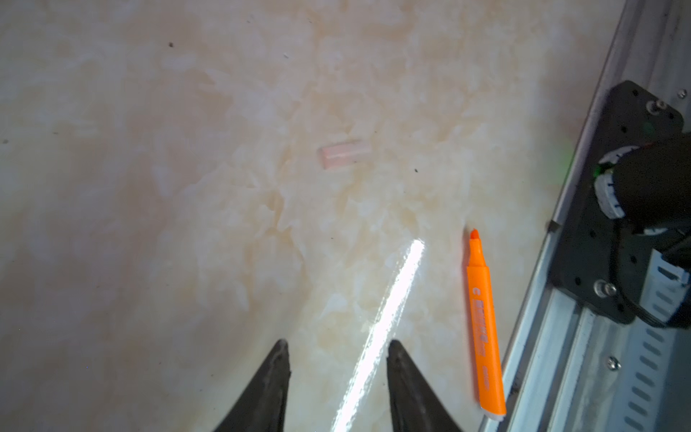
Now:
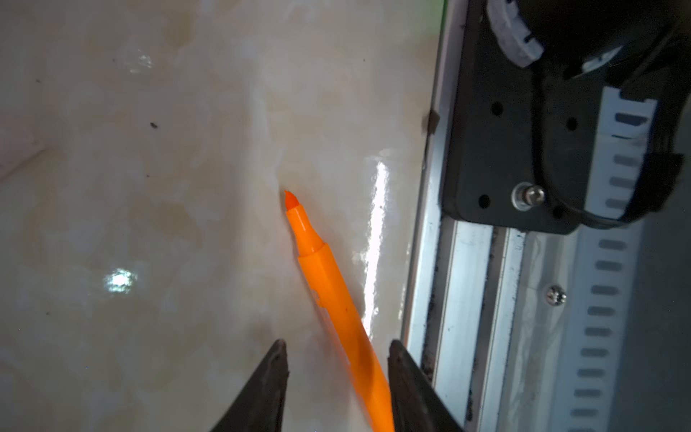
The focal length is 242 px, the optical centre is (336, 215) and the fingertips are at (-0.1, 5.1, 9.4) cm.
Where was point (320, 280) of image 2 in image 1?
[481, 282]
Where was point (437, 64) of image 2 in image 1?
[558, 198]
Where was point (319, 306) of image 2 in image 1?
[473, 299]
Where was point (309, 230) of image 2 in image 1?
[481, 253]
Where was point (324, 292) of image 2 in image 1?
[483, 290]
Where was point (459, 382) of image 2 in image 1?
[537, 399]
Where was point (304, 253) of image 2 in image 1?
[475, 264]
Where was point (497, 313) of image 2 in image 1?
[570, 361]
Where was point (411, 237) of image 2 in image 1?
[527, 285]
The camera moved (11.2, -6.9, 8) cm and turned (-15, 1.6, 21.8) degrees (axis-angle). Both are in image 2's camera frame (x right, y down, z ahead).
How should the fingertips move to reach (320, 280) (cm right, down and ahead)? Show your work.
Same point in image 1: (481, 282)
Lens distortion: small
Corrected for the turn = (481, 282) rotated by (15, -1.6, -21.8) degrees = (473, 163)
Disparity in x = 473 - 320 = 153 px
Pixels from centre = 473 - 336 = 137 px
Depth = (focal length * move right - pixels from centre * move ahead) / disparity = (242 * 11.2 - 137 * 8) / 153 = (2710.4 - 1096) / 153 = 1614.4 / 153 = 10.6 cm
Right of the camera: about -0.7 cm
Down from the camera: about 2.6 cm
Offset = (right, down, depth) - fingertips = (-0.7, 2.6, 10.6) - (-0.1, 5.1, 9.4) = (-0.6, -2.5, 1.2) cm
Would closing now pinch that exact spot? no
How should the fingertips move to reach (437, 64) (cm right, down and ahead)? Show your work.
Same point in image 1: (558, 198)
Lens distortion: small
Corrected for the turn = (558, 198) rotated by (15, -1.6, -21.8) degrees = (532, 45)
Disparity in x = 532 - 437 = 95 px
Pixels from centre = 532 - 336 = 196 px
Depth = (focal length * move right - pixels from centre * move ahead) / disparity = (242 * 11.2 - 196 * 8) / 95 = (2710.4 - 1568) / 95 = 1142.4 / 95 = 12.0 cm
Right of the camera: about 5.0 cm
Down from the camera: about -7.0 cm
Offset = (right, down, depth) - fingertips = (5.0, -7.0, 12.0) - (-0.1, 5.1, 9.4) = (5.1, -12.1, 2.6) cm
Would closing now pinch that exact spot? no
